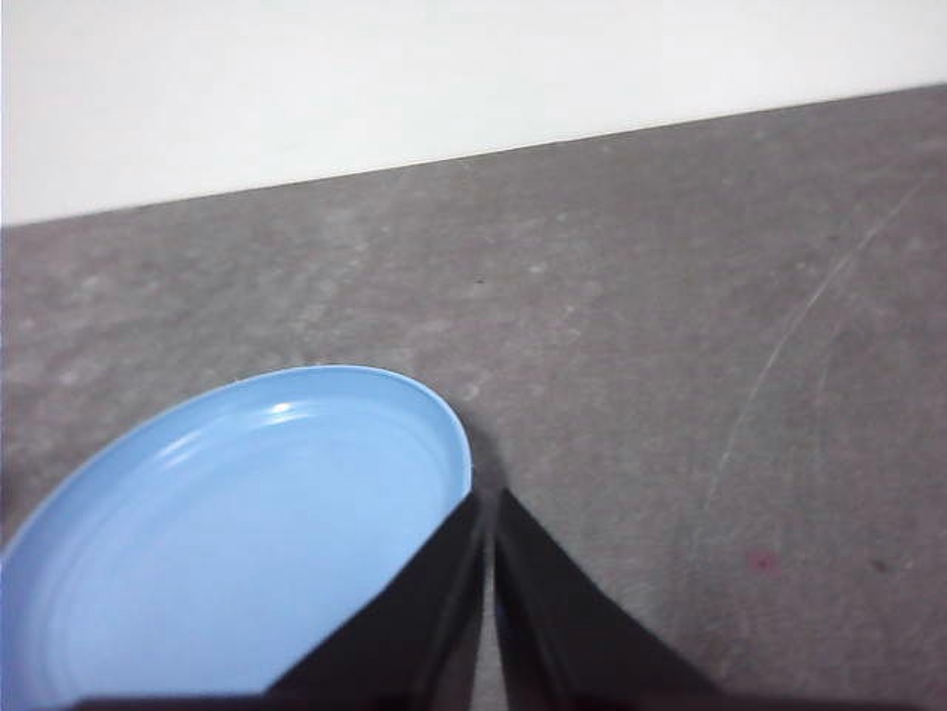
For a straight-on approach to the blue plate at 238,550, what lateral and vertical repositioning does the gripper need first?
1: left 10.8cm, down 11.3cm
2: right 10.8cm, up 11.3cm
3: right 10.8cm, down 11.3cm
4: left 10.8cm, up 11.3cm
1: left 10.8cm, down 11.3cm
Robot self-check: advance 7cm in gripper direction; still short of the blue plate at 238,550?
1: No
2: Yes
2: Yes
